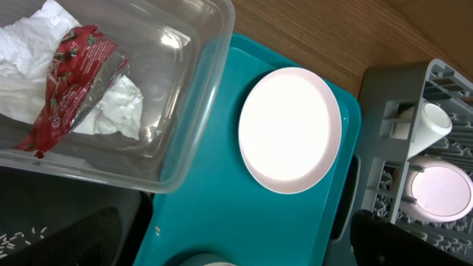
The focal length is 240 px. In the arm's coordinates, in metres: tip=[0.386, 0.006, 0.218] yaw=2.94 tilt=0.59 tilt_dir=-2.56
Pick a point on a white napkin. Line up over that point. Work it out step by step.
White napkin: at (30, 38)
Spot straight below the gripper: (174, 164)
Offset right in the picture ≈ -0.117 m
Offset up in the picture ≈ 0.113 m
Picture right, in the arm's axes = (cos(yaw), sin(yaw)) = (cos(2.94), sin(2.94)) = (-0.980, 0.200)
Picture up, in the arm's axes = (-sin(yaw), cos(yaw)) = (-0.200, -0.980)
Move = offset right * picture right + offset up * picture up = -0.117 * (-0.980, 0.200) + 0.113 * (-0.200, -0.980) = (0.092, -0.134) m
Goal = tip + move = (0.386, 0.006) + (0.092, -0.134) = (0.478, -0.128) m
Length of the move = sqrt(0.092^2 + (-0.134)^2) = 0.163 m
Lined up already (within 0.02 m)? 0.163 >= 0.02, so no
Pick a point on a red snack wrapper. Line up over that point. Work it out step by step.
Red snack wrapper: at (87, 66)
Spot straight below the gripper: (174, 164)
Offset right in the picture ≈ -0.070 m
Offset up in the picture ≈ 0.087 m
Picture right, in the arm's axes = (cos(yaw), sin(yaw)) = (cos(2.94), sin(2.94)) = (-0.980, 0.200)
Picture up, in the arm's axes = (-sin(yaw), cos(yaw)) = (-0.200, -0.980)
Move = offset right * picture right + offset up * picture up = -0.070 * (-0.980, 0.200) + 0.087 * (-0.200, -0.980) = (0.051, -0.099) m
Goal = tip + move = (0.386, 0.006) + (0.051, -0.099) = (0.437, -0.093) m
Length of the move = sqrt(0.051^2 + (-0.099)^2) = 0.111 m
Lined up already (within 0.02 m)? 0.111 >= 0.02, so no
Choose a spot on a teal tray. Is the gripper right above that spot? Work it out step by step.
Teal tray: at (222, 216)
Spot straight below the gripper: (174, 164)
Offset right in the picture ≈ 0.085 m
Offset up in the picture ≈ -0.098 m
Picture right, in the arm's axes = (cos(yaw), sin(yaw)) = (cos(2.94), sin(2.94)) = (-0.980, 0.200)
Picture up, in the arm's axes = (-sin(yaw), cos(yaw)) = (-0.200, -0.980)
Move = offset right * picture right + offset up * picture up = 0.085 * (-0.980, 0.200) + (-0.098) * (-0.200, -0.980) = (-0.064, 0.113) m
Goal = tip + move = (0.386, 0.006) + (-0.064, 0.113) = (0.322, 0.119) m
Length of the move = sqrt((-0.064)^2 + 0.113^2) = 0.130 m
Lined up (within 0.02 m)? 0.130 >= 0.02, so no
